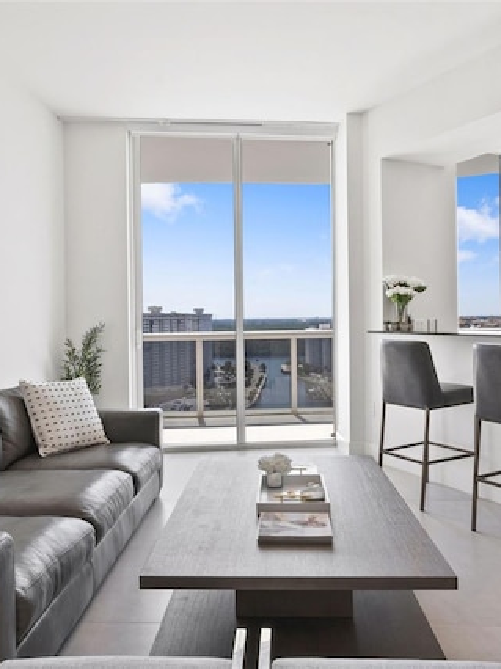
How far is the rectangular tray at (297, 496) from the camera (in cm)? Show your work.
Endpoints: (256, 504), (329, 502)
Actual size ≈ 28.6 cm
Size in pixels = sqrt((329 - 256)^2 + (504 - 502)^2) = 73 px
Focal length ≈ 590 px
Depth = focal length * actual size / size in pixels = 590 * 28.6 / 73 = 231.2 cm
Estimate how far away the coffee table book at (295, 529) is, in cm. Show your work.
Endpoints: (257, 527), (332, 527)
Actual size ≈ 25.3 cm
Size in pixels = 332 - 257 = 75 px
Depth = focal length * actual size / size in pixels = 590 * 25.3 / 75 = 199.0 cm
